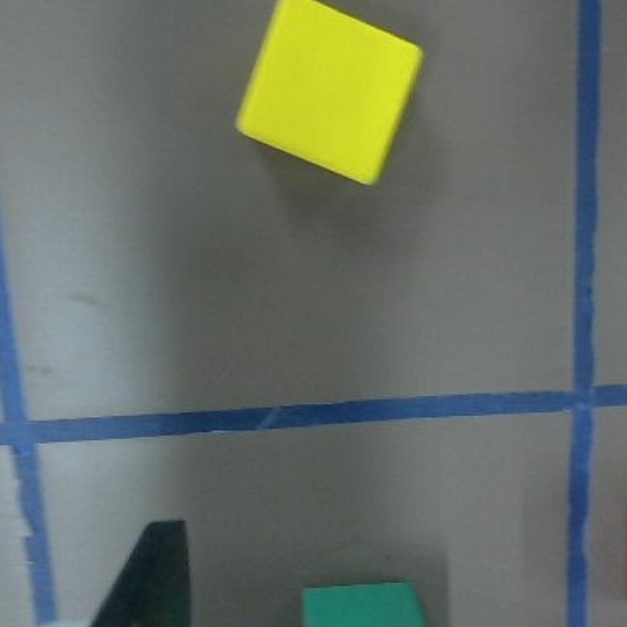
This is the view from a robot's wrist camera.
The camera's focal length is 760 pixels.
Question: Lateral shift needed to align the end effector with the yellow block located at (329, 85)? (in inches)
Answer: left 0.8 inches

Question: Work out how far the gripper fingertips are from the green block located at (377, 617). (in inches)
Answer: roughly 7.0 inches

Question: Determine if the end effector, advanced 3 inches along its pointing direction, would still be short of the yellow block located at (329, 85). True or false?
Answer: true

